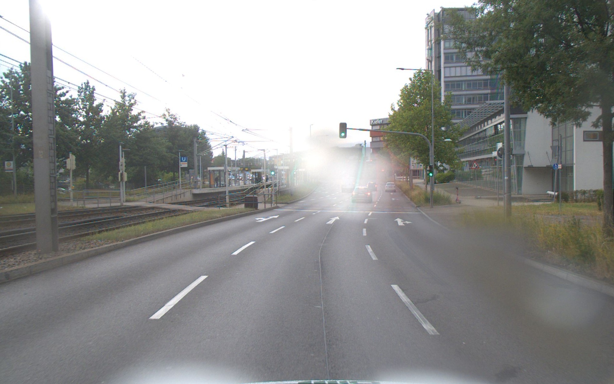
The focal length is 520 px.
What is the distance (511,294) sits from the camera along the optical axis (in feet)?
26.0

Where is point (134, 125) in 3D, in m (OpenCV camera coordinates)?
(-26.08, -8.86, 75.91)

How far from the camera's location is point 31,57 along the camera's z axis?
35.5 feet

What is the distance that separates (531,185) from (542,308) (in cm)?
5006

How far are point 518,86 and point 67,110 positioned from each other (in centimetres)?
4932

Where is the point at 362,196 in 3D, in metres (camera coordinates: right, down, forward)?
(4.46, 0.64, 45.78)

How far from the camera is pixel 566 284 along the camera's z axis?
28.8ft

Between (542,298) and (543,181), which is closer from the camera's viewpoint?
(542,298)

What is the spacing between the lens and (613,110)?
10.6 metres

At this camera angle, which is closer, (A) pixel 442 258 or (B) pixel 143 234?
(A) pixel 442 258

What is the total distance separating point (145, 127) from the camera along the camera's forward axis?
75339 millimetres

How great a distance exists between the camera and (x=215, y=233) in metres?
17.5

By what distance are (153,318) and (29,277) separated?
12.2ft

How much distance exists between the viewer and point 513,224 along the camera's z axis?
1345 centimetres

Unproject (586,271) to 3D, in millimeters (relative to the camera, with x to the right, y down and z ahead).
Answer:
(4956, 1421, 9309)

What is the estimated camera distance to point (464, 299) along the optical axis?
24.5 ft

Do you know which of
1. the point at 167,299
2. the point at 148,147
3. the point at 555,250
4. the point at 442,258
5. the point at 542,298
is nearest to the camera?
the point at 167,299

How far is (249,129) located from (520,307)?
52005 mm

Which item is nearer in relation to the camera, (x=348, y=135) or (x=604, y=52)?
(x=604, y=52)

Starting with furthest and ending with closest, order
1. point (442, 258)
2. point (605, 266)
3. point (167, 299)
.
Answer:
point (442, 258) → point (605, 266) → point (167, 299)

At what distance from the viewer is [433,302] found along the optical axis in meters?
7.21

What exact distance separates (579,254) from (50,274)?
9637 mm

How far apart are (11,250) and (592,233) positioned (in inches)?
523
